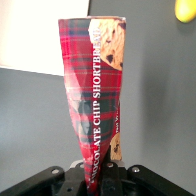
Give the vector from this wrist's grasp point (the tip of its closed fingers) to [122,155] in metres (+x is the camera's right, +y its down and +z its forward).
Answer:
(0.070, 0.114, 0.292)

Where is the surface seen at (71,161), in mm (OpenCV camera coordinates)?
(-79, 194, 486)

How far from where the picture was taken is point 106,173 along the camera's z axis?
10.4cm

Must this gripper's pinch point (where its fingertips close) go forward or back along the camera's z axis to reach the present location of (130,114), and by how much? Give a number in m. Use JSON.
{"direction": "forward", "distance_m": 0.279}

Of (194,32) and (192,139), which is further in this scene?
(192,139)

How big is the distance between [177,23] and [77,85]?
0.417 m

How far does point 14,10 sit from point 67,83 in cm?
48.8

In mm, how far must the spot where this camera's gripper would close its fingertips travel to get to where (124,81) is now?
300

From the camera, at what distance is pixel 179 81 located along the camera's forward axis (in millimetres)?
411

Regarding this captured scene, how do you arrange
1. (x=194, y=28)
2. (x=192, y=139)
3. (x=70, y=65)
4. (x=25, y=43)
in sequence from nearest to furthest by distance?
(x=70, y=65)
(x=194, y=28)
(x=192, y=139)
(x=25, y=43)

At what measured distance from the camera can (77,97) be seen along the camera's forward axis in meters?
0.101

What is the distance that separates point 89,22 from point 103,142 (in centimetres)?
7.7

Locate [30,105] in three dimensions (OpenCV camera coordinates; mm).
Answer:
(-200, 23, 491)

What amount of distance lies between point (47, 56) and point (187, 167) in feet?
1.675

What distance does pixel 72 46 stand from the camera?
9.6cm

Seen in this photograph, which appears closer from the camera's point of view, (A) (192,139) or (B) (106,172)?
(B) (106,172)

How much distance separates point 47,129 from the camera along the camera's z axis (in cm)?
49.0

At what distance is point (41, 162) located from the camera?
1.652 ft

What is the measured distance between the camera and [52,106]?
0.480m

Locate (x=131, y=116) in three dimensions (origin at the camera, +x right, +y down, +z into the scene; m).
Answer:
(0.096, 0.054, 0.442)

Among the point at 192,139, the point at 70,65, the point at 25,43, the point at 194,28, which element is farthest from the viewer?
the point at 25,43

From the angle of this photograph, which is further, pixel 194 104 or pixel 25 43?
pixel 25 43

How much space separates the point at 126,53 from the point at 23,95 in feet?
1.081

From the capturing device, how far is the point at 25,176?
0.518m

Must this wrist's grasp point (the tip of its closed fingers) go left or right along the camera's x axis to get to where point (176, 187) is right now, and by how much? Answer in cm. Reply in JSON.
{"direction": "right", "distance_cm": 4.4}

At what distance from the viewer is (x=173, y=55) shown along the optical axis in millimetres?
408

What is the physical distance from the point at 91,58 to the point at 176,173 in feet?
1.566
